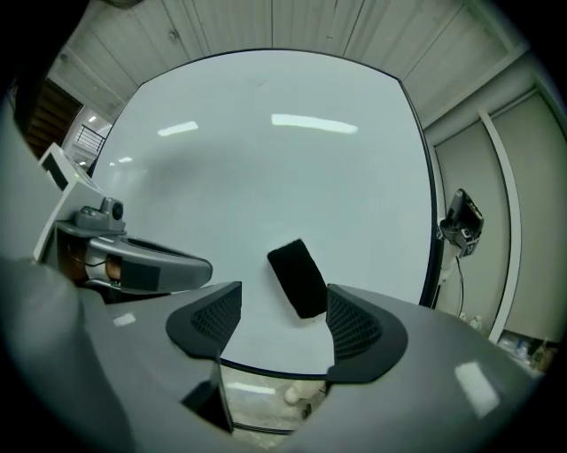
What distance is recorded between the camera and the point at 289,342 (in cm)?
19.7

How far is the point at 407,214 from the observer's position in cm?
20.5

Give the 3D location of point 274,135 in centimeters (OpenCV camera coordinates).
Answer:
(-1.8, -16.4, 21.9)

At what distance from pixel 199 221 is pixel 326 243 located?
0.218 meters

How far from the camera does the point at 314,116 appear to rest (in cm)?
22.1

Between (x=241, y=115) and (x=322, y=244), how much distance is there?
29.6 centimetres

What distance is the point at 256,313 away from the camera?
0.663ft

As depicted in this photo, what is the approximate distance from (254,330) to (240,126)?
15.03 inches

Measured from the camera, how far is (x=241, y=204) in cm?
21.4

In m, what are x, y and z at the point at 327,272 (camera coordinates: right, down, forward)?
(0.071, 0.078, 0.207)

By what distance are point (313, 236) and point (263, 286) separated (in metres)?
0.114

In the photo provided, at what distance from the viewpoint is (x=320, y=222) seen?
8.29 inches

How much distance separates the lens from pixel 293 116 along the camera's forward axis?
221 millimetres

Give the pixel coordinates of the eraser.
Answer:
(299, 279)

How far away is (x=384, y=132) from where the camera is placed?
0.735ft
